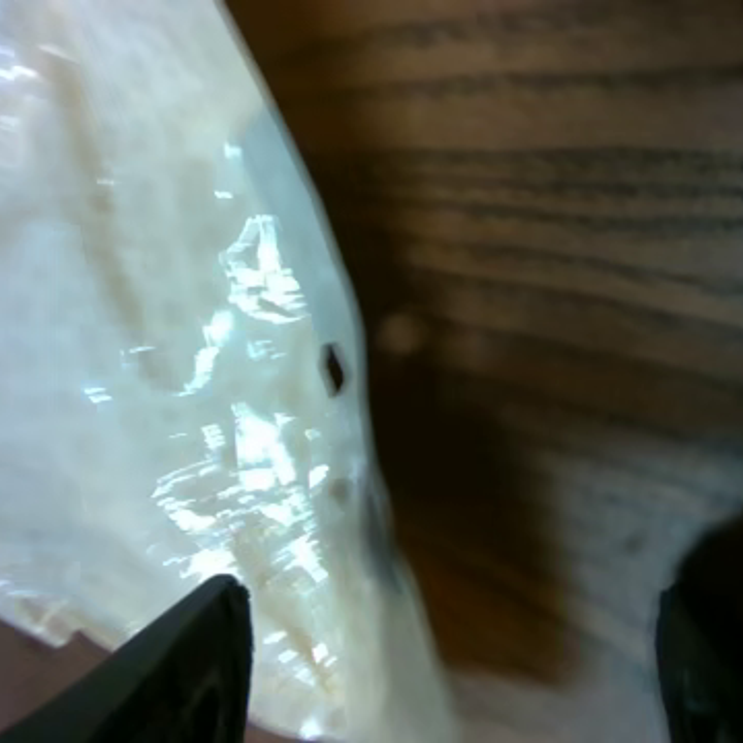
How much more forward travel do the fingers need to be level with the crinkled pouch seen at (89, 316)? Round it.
3 centimetres
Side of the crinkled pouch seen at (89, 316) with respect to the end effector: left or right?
Left
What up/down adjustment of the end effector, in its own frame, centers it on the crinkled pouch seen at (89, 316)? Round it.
Up 3 centimetres
